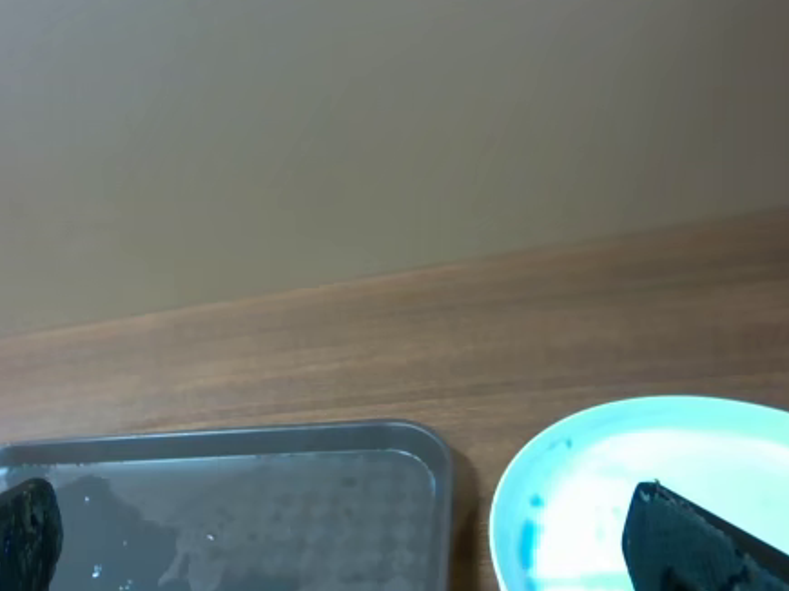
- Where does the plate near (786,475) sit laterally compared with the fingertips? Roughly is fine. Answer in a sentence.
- The arm's lateral step to align the jaws with the plate near (786,475) is 8 in right.
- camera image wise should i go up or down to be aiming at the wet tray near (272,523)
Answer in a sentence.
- The gripper, to aim squarely at the wet tray, must move in the image down.
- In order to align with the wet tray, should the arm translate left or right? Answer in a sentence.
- In this image, the wet tray sits on the gripper's left.
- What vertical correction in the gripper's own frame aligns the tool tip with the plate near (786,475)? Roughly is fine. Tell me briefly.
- It's 5 in down in the gripper's frame.
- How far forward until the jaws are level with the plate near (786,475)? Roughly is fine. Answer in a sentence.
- The along-axis distance from the fingertips to the plate near (786,475) works out to 6 in.
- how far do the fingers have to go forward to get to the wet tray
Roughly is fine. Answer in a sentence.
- The axial distance from the jaws to the wet tray is 7 in.
